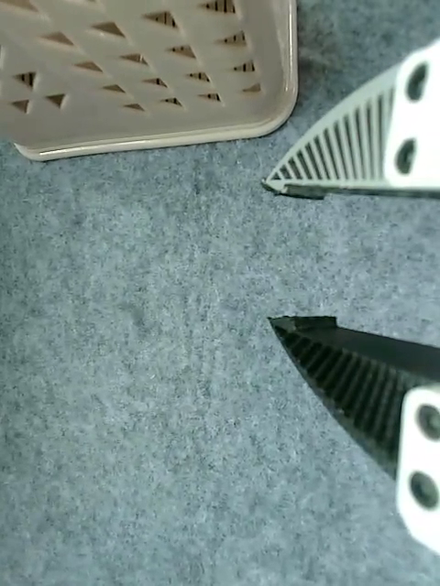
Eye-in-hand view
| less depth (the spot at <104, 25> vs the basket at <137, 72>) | spot at <104, 25> |
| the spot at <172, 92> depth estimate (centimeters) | 15 |
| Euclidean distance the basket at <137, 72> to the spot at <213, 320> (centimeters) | 10 |
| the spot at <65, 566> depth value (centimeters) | 21 |
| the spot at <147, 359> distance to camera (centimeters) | 20 |
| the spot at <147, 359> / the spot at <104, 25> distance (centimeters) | 13 |
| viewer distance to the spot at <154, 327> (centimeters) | 20 |
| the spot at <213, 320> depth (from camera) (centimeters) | 19 |
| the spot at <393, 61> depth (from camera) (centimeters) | 17 |
